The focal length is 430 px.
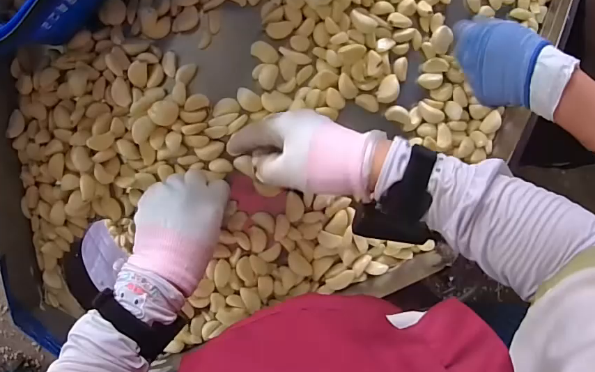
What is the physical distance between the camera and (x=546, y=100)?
0.335 metres

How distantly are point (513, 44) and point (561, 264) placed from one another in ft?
0.658

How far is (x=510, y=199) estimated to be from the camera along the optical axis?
0.307 m

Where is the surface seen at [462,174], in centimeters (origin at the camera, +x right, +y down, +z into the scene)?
(13.2, -0.8, 32.4)

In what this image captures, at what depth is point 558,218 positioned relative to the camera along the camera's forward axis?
288 mm

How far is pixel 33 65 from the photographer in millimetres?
423

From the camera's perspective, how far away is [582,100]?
0.313m

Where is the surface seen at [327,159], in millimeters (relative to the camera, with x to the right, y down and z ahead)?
(24, -21, 343)

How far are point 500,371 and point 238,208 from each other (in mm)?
348

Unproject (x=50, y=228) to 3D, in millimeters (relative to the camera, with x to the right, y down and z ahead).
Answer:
(-290, 52, 442)

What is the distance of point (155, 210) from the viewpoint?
38.2 cm

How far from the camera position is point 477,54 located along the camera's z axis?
37.0 centimetres

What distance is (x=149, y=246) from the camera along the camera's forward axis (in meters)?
0.370

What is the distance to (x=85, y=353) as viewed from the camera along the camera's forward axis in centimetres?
30.9
